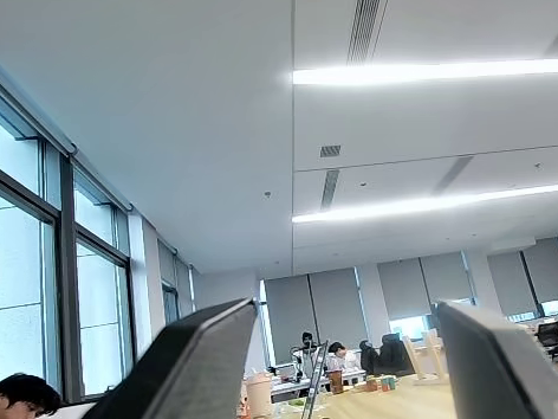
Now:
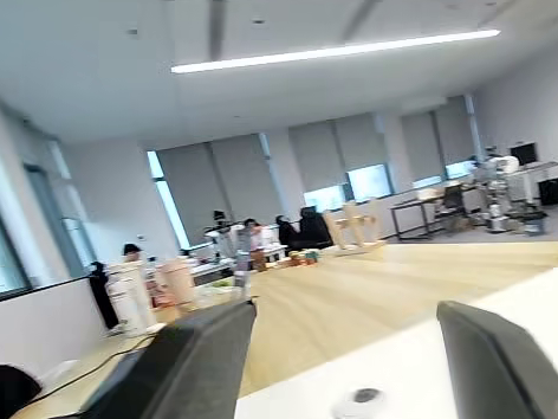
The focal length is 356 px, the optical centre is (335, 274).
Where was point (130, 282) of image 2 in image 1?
hidden
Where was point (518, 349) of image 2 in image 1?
on the gripper
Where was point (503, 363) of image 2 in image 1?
on the gripper
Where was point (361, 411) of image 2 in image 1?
out of view
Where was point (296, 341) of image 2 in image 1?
out of view
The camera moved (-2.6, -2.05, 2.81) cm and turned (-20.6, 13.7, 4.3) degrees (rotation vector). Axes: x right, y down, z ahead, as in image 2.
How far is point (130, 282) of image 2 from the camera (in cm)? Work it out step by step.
Match in image 1: hidden, so can't triangulate
Depth ≈ 91.9 cm
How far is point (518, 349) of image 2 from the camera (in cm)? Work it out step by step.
Match in image 1: it moves with the camera, so can't triangulate
Depth ≈ 6.8 cm
